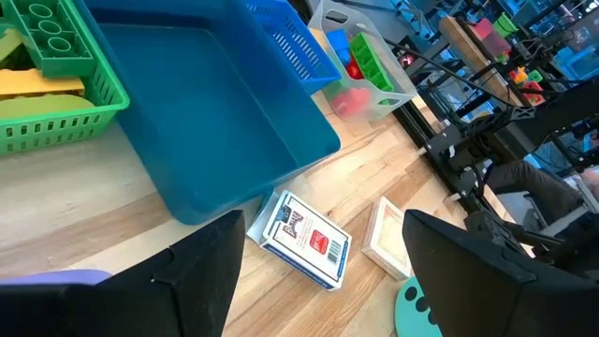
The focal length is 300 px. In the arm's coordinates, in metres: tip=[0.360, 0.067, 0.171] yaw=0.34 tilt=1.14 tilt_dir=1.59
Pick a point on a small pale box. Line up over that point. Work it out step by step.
Small pale box: at (386, 248)
Spot straight below the gripper: (179, 323)
Offset right in the picture ≈ 0.219 m
Offset up in the picture ≈ 0.109 m
Picture right, in the arm's axes = (cos(yaw), sin(yaw)) = (cos(0.34), sin(0.34)) = (0.943, 0.333)
Picture up, in the arm's axes = (-sin(yaw), cos(yaw)) = (-0.333, 0.943)
Move = offset right × picture right + offset up × picture up = 0.219 × (0.943, 0.333) + 0.109 × (-0.333, 0.943) = (0.170, 0.176) m
New position = tip + move = (0.360, 0.067) + (0.170, 0.176) = (0.530, 0.243) m
Length of the move = √(0.170² + 0.176²) = 0.245 m
Lined up before the move (within 0.02 m)? 0.245 ≥ 0.02, so no
